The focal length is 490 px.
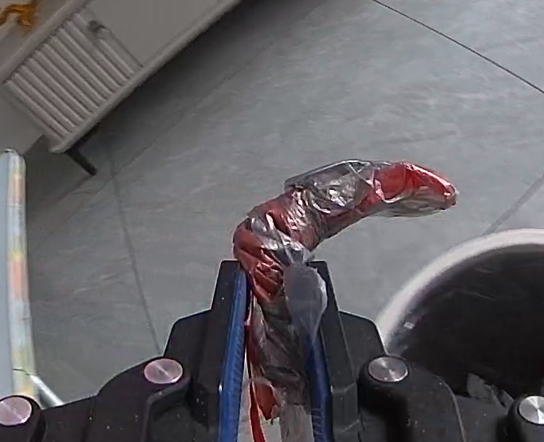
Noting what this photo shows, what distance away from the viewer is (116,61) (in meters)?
1.141

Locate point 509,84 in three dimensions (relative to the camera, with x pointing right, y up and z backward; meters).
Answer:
(0.407, 0.223, -0.746)

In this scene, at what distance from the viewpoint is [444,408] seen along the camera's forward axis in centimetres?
7.2

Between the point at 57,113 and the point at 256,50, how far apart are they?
21.28 inches

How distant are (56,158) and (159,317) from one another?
863 mm

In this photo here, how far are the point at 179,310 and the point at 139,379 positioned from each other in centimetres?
82.2

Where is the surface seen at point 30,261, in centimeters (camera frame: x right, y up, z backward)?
(-66.6, -12.9, -125.1)

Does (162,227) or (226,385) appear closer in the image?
(226,385)

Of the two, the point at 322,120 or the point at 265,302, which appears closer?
the point at 265,302

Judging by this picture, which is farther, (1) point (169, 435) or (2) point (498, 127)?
(2) point (498, 127)

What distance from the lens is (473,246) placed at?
0.379m

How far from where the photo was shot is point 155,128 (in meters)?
1.246

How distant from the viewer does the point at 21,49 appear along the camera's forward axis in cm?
101.8

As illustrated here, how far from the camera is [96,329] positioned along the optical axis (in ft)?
3.168

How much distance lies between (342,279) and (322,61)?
52.8 cm

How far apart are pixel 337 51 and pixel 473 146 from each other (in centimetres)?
43.0

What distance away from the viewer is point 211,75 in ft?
4.057

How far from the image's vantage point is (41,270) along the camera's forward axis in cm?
119.5

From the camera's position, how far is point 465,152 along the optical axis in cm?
73.4

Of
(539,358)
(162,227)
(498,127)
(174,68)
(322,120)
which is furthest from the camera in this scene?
(174,68)

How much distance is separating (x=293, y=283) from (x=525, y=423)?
5.8 cm

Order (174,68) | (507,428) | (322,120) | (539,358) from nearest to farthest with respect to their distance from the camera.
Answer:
(507,428) → (539,358) → (322,120) → (174,68)

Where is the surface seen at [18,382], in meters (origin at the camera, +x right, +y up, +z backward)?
(-0.162, -0.110, -0.277)
